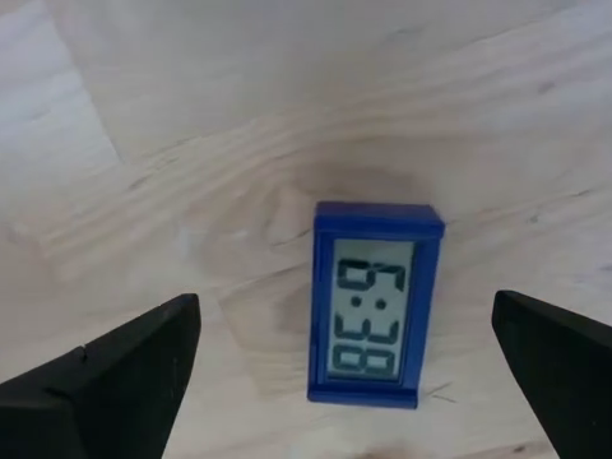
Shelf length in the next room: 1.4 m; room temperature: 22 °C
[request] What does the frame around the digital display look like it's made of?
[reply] It looks like it's made of blue plastic.
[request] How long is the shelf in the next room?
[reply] The shelf in the next room is 1.4 m long.
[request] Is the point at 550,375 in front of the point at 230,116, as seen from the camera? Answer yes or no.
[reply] Yes
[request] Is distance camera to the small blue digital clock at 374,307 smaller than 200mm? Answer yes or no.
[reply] Yes
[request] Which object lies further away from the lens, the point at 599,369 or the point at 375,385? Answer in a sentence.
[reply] When the point at 599,369 and the point at 375,385 are compared by camera distance, the farther is the point at 375,385.
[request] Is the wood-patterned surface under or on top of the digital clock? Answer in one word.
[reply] Under
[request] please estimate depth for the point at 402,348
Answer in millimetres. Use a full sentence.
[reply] The camera's distance to the point at 402,348 comes out to 134mm.
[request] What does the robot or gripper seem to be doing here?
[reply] It seems to be lining up its open fingers to pick up the small digital clock.
